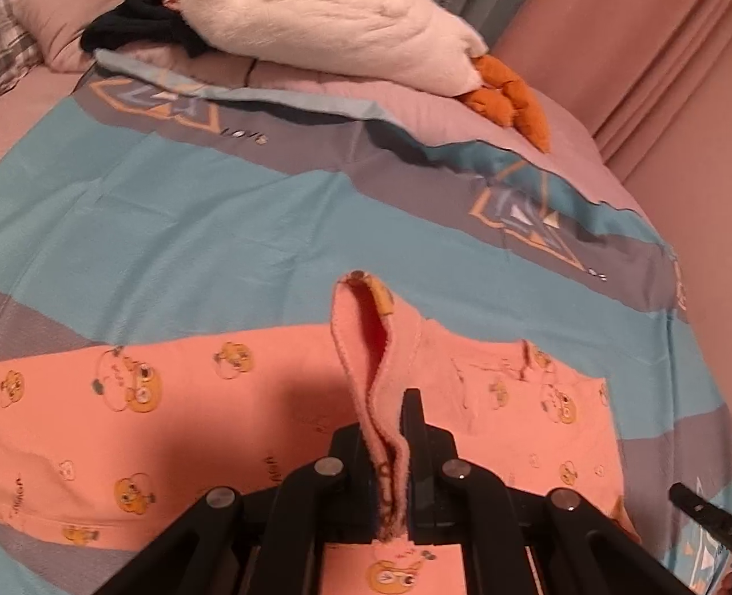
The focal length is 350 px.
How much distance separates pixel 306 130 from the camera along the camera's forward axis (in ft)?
1.414

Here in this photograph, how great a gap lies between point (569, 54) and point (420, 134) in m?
1.071

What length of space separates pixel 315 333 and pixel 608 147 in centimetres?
157.2

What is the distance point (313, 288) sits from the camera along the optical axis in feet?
0.929

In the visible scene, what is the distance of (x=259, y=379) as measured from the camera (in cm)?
21.6

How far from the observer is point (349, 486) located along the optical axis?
71 millimetres

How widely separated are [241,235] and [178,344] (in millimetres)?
113

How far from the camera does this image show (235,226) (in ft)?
0.939

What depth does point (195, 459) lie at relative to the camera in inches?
6.78

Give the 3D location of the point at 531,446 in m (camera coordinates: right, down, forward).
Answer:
(0.137, 0.125, 0.253)

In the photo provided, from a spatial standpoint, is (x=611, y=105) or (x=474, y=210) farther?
(x=611, y=105)

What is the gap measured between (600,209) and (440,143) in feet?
1.091

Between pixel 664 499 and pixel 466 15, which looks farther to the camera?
pixel 466 15

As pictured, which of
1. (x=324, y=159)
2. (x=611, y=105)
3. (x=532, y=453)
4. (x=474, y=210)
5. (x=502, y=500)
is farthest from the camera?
(x=611, y=105)

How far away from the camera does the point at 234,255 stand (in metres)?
0.270

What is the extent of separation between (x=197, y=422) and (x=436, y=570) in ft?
0.581

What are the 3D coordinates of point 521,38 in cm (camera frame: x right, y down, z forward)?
(52.9, -94.5, 91.4)

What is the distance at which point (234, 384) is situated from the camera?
0.207m

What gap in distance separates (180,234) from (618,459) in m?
0.483

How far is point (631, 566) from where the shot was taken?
0.036 meters

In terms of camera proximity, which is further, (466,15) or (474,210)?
(466,15)

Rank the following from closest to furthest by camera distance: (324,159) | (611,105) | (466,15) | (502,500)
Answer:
(502,500), (324,159), (466,15), (611,105)

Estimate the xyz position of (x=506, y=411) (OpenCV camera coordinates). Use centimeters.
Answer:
(11.9, 9.6, 27.1)
